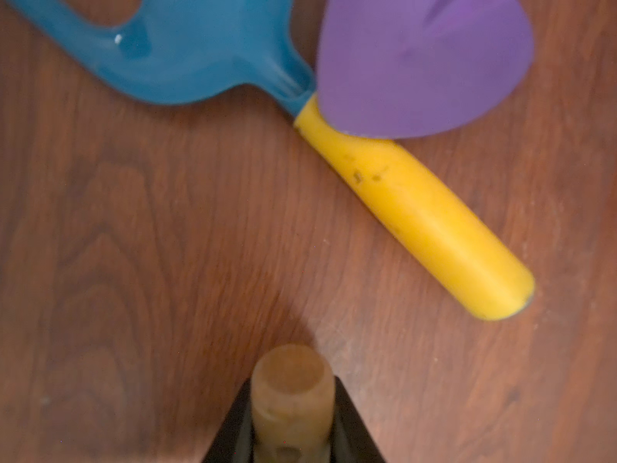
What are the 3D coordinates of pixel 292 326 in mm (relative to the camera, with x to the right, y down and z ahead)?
(-6, 33, 96)

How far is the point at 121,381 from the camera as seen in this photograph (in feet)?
0.27

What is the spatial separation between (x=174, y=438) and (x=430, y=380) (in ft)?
0.34

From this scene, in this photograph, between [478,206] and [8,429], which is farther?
[478,206]

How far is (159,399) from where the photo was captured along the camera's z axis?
85mm

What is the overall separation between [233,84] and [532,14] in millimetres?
126

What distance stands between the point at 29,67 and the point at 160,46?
3.7 cm

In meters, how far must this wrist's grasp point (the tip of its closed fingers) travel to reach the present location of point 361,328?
0.03

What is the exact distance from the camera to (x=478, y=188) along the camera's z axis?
11.4 cm

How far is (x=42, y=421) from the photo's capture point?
7.6 cm

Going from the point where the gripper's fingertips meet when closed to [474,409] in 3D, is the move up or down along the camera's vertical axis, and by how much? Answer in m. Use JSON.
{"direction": "down", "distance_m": 0.025}

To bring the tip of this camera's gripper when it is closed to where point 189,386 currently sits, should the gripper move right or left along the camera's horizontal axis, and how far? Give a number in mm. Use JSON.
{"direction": "left", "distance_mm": 36}

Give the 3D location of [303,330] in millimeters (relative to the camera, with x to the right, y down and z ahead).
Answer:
(-2, 35, 97)

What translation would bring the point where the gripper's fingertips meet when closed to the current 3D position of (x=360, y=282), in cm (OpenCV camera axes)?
(2.6, -3.4, 0.9)

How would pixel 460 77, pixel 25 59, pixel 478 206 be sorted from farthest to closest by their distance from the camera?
pixel 478 206 > pixel 460 77 > pixel 25 59

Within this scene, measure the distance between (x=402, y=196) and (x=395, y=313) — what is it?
48mm

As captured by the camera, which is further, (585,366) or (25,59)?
(585,366)

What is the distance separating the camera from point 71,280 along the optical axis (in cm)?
7.6

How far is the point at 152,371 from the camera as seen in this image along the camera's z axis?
84mm

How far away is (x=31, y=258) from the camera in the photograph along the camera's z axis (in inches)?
2.87

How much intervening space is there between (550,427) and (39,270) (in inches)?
9.03

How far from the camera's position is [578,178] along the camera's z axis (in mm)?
128

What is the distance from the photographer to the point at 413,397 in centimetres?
11.3

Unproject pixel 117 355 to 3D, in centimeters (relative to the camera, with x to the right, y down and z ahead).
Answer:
(-6.3, 3.8, 8.1)

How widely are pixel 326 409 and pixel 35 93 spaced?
116 mm

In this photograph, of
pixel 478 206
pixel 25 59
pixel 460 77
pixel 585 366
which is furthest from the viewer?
pixel 585 366

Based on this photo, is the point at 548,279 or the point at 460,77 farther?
the point at 548,279
